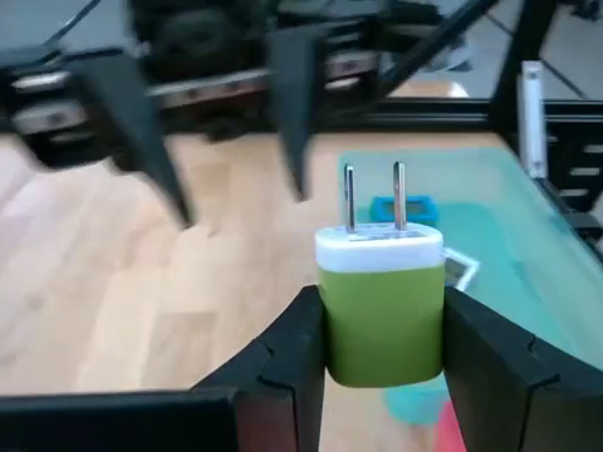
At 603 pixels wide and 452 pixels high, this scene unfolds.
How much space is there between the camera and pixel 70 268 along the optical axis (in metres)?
0.382

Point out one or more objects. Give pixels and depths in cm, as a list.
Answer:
- table (88,276): 37.5 cm
- green-and-white plug adapter (381,308): 8.8 cm

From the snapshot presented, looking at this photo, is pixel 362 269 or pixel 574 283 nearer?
pixel 362 269

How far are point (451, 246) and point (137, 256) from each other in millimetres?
303

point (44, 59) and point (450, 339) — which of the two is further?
point (44, 59)

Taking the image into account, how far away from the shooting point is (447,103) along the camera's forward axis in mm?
590

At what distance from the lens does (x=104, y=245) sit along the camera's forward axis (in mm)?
402

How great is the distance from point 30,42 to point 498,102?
3273mm

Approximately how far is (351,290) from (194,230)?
1.148 ft

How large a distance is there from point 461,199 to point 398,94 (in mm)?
242

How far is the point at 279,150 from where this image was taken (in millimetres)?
524

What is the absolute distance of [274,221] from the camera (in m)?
0.428

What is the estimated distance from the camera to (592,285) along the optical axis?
301 millimetres

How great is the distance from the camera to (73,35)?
2.902 metres

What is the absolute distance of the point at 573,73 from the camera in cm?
245.3

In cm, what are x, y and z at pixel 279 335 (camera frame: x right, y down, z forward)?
(-0.4, 2.1, 7.7)

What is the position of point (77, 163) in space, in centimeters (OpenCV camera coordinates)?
(-11.4, -3.2, 22.0)

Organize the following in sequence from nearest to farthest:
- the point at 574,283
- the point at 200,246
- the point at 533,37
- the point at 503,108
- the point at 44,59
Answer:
the point at 44,59, the point at 574,283, the point at 200,246, the point at 533,37, the point at 503,108
